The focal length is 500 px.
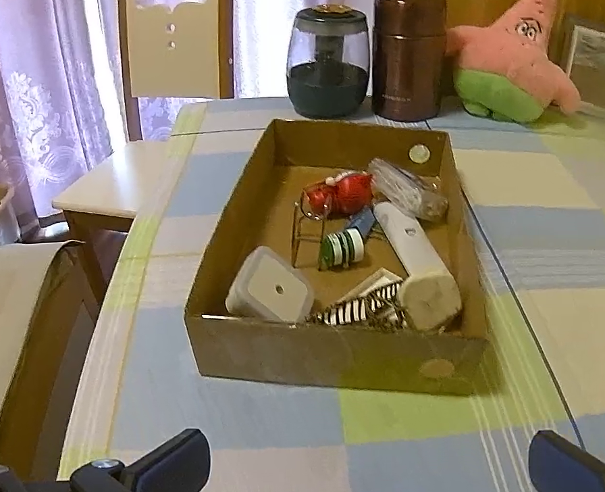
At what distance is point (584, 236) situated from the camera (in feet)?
1.659

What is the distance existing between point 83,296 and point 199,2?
0.811m

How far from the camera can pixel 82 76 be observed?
155.1cm

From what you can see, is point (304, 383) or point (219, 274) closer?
point (304, 383)

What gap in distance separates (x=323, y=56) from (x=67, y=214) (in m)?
0.889

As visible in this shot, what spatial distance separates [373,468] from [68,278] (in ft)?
3.068

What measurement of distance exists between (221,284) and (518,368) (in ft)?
0.844

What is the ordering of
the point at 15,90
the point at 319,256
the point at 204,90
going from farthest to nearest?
the point at 15,90 → the point at 204,90 → the point at 319,256

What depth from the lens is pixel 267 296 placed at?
1.258ft

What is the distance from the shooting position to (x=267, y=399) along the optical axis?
36.2 cm

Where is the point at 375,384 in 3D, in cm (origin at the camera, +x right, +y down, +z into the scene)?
(5.3, 10.1, 35.7)

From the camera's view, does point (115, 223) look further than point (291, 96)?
Yes

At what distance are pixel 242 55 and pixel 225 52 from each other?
1.115 feet

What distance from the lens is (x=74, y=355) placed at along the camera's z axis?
1.039 meters

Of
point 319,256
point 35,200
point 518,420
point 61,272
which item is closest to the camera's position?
point 518,420

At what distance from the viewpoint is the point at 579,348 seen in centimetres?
38.0

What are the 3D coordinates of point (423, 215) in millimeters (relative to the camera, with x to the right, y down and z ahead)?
(123, -33, 511)

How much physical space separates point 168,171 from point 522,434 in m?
0.519

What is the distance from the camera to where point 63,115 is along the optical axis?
1.643m

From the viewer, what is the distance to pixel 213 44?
1.280 meters

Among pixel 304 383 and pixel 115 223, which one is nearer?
pixel 304 383

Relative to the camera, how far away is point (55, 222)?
188.0 cm

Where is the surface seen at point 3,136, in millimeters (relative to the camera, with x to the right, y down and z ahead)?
(-1154, -447, 1659)
